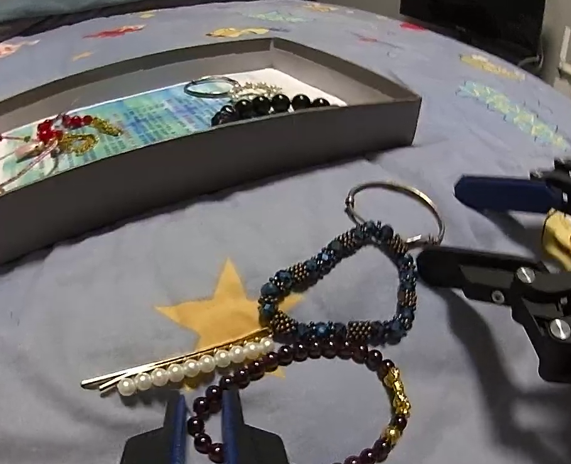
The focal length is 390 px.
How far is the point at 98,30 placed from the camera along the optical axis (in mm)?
709

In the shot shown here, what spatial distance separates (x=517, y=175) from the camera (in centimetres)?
23.3

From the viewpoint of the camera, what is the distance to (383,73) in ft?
1.312

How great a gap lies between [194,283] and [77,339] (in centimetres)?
4.8

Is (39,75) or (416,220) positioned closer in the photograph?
(416,220)

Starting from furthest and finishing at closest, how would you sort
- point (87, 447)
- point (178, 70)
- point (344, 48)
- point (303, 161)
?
point (344, 48) > point (178, 70) > point (303, 161) > point (87, 447)

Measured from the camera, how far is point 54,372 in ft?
0.331

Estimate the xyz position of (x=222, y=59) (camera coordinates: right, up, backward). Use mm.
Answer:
(-51, 166, -340)

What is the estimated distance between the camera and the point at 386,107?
22.0cm

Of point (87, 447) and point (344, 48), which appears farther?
point (344, 48)

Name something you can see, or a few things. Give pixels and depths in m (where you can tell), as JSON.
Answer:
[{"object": "purple bracelet", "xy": [305, 396]}, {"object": "tray", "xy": [179, 176], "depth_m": 0.174}]

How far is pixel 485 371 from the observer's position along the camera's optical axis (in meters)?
0.131

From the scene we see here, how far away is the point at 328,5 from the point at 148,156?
115.1cm

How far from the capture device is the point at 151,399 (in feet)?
0.342

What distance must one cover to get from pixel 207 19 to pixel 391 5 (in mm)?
1446

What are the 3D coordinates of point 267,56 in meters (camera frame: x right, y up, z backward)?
(-0.010, 0.176, -0.361)

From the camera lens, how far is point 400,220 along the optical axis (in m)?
0.181

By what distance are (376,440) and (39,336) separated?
0.120 meters
